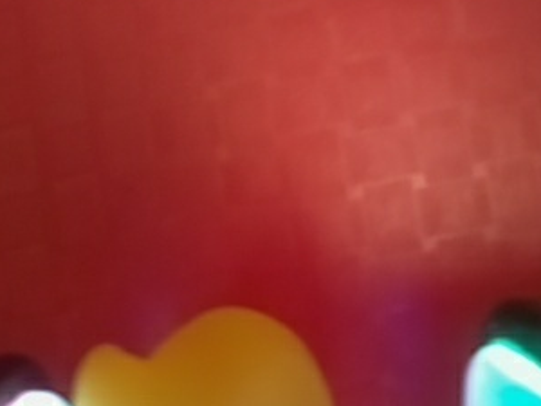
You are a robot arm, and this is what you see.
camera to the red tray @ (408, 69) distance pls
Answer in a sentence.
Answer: That's 99 mm.
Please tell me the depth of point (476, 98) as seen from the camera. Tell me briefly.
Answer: Roughly 99 mm from the viewpoint.
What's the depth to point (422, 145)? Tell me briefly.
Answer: Depth: 99 mm.
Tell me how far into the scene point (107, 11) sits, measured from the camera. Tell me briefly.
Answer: Roughly 101 mm from the viewpoint.
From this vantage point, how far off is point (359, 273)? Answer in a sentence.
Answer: The depth is 99 mm.
